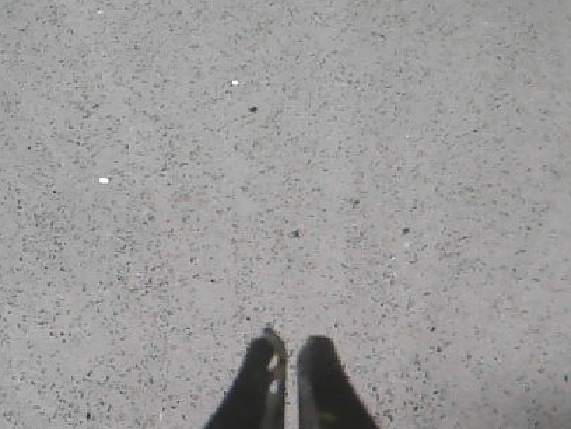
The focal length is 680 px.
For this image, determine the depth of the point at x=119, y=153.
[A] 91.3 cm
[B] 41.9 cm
[B] 41.9 cm
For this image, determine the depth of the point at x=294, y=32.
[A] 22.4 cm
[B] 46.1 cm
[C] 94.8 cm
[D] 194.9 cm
[B] 46.1 cm
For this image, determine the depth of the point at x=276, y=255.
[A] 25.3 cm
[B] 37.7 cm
[B] 37.7 cm
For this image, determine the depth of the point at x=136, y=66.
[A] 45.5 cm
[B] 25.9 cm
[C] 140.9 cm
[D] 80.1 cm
[A] 45.5 cm
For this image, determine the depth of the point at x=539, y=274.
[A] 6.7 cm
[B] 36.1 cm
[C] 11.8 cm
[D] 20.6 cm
[B] 36.1 cm
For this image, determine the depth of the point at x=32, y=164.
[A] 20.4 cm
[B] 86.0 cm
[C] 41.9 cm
[C] 41.9 cm
